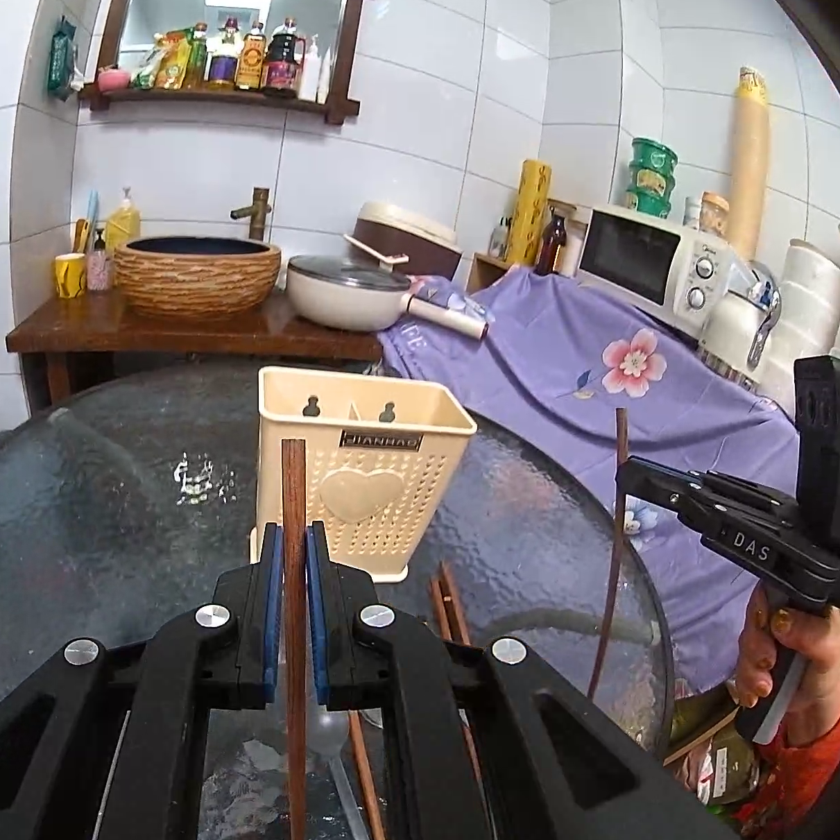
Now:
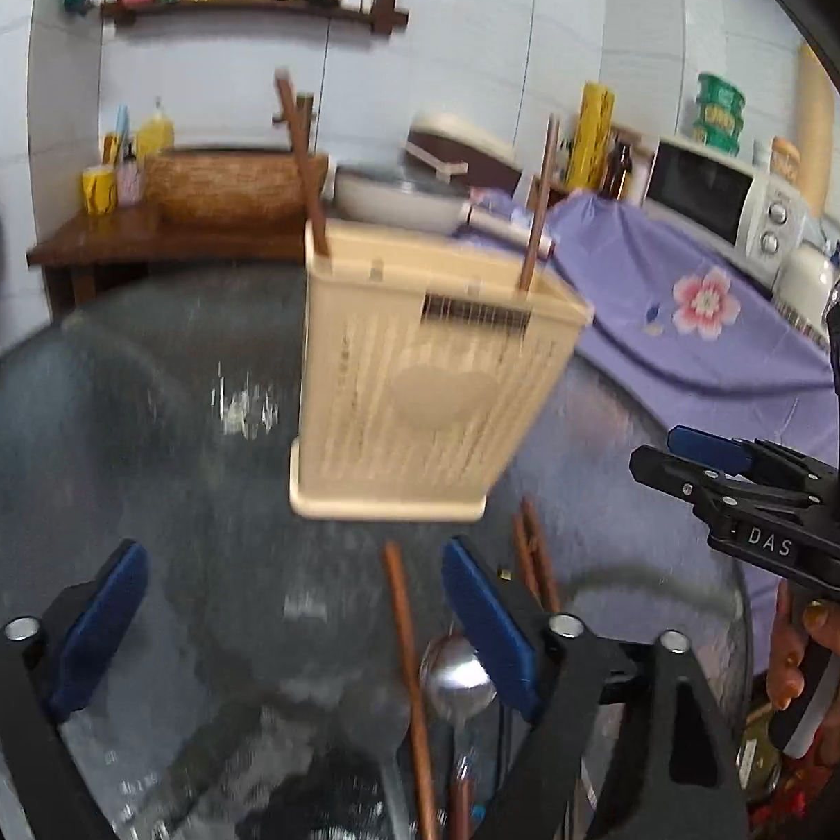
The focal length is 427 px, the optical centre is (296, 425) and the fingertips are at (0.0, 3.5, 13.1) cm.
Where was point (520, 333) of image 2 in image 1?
[417, 448]
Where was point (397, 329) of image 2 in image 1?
[324, 449]
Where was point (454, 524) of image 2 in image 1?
[382, 586]
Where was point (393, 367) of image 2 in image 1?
[323, 475]
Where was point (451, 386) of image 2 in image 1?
[368, 487]
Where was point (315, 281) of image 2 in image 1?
[263, 418]
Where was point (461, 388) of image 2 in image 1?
[375, 488]
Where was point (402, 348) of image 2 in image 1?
[328, 462]
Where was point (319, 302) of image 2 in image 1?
[266, 433]
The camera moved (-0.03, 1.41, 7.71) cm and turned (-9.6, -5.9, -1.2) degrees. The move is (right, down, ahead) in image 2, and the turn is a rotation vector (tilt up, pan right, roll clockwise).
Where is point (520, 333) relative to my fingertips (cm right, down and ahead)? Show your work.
Match in image 1: (417, 448)
Lens distortion: too large to triangulate
Depth ≈ 17.3 cm
Right of the camera ≈ 10.3 cm
Down from the camera ≈ -4.2 cm
From the fingertips = (right, down, depth) - fingertips = (10.3, -4.2, 17.3) - (0.0, 3.5, 13.1) = (10.3, -7.7, 4.2) cm
If I closed now, would that point be between the fingertips? no
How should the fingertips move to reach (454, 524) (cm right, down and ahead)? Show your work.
Match in image 1: (382, 586)
Lens distortion: too large to triangulate
Depth ≈ 26.4 cm
Right of the camera ≈ 10.5 cm
Down from the camera ≈ 6.6 cm
From the fingertips = (right, down, depth) - fingertips = (10.5, 6.6, 26.4) - (0.0, 3.5, 13.1) = (10.5, 3.1, 13.3) cm
If I closed now, would that point be between the fingertips? no
